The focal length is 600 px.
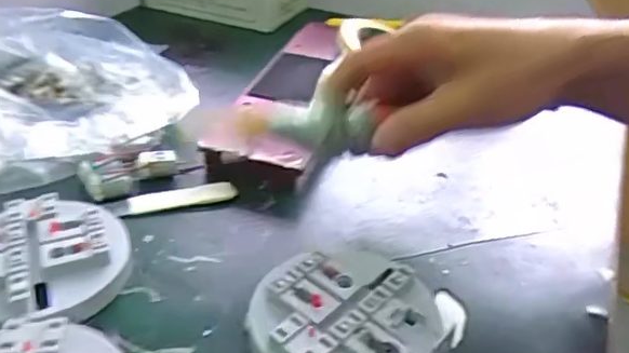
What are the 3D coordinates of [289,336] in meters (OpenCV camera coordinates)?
(-0.013, 0.081, 0.308)

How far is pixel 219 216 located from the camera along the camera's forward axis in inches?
16.53

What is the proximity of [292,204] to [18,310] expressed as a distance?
193 millimetres

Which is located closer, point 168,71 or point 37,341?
point 37,341

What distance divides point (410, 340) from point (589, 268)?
158 millimetres

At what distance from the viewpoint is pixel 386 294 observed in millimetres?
339

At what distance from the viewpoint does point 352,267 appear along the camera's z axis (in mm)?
362

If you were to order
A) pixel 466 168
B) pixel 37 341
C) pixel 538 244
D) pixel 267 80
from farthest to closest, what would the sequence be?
1. pixel 267 80
2. pixel 466 168
3. pixel 538 244
4. pixel 37 341

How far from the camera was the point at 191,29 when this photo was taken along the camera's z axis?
730 mm

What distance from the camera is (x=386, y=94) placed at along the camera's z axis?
1.291ft

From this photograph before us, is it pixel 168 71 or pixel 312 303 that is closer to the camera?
pixel 312 303

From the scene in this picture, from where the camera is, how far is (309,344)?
304mm

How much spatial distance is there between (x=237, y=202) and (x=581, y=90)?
0.237 metres

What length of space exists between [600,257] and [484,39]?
17.1 centimetres

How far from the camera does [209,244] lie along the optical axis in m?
0.395

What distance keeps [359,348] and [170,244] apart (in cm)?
15.0

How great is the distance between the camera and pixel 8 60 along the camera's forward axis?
0.520 meters

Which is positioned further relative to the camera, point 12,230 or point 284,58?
point 284,58

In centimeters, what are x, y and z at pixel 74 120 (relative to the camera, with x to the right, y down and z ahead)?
(-18.6, -4.3, 46.0)

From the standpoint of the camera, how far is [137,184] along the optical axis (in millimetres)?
434

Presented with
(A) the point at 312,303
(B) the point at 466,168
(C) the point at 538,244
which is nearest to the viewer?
(A) the point at 312,303

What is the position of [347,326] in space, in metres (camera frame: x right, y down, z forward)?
(0.017, 0.077, 0.314)

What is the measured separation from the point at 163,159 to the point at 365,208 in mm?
154
